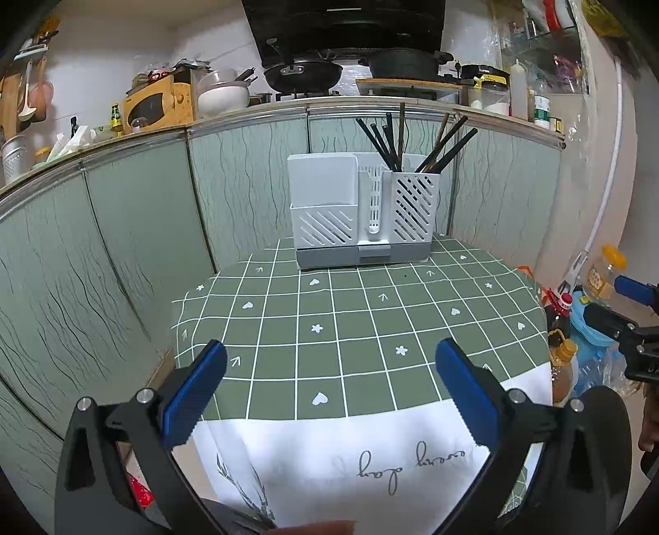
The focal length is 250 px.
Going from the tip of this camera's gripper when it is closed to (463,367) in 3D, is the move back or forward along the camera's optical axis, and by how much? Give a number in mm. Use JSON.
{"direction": "back", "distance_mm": 47}

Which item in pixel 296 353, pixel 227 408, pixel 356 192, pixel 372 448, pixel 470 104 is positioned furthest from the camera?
pixel 470 104

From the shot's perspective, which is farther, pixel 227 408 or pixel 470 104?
pixel 470 104

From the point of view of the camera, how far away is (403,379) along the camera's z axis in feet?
0.80

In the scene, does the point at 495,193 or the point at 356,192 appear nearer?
the point at 356,192

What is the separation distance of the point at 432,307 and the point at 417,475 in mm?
231

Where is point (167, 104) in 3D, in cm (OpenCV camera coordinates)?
(-71.7, -74.6, 75.8)

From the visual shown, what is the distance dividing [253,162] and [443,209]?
63.2 centimetres

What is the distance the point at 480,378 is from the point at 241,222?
90.6 centimetres

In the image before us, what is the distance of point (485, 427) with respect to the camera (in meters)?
0.06

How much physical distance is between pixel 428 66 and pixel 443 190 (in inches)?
20.65

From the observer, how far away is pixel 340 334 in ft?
0.99

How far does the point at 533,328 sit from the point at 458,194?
0.54m

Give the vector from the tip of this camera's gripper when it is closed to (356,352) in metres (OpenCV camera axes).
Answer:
(0.031, 0.056, 0.148)

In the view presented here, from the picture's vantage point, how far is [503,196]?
25.88 inches

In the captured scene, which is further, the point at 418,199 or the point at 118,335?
the point at 118,335

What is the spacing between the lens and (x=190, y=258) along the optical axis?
0.84 m

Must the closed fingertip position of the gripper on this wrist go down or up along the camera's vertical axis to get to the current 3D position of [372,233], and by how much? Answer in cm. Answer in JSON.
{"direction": "up", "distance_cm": 9.9}

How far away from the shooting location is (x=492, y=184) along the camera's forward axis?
64.6cm

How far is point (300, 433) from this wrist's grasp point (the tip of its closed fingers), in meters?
0.13

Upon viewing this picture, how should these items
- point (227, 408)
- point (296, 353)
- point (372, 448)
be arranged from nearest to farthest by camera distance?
point (372, 448)
point (227, 408)
point (296, 353)

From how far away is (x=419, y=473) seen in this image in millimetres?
154

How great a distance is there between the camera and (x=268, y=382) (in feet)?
0.81

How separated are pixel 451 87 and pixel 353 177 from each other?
2.348ft

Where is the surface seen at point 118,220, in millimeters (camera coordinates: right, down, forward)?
(-562, -139, 489)

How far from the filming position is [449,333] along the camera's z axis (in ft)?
0.95

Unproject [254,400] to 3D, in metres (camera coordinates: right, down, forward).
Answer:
(-0.076, 0.129, 0.226)
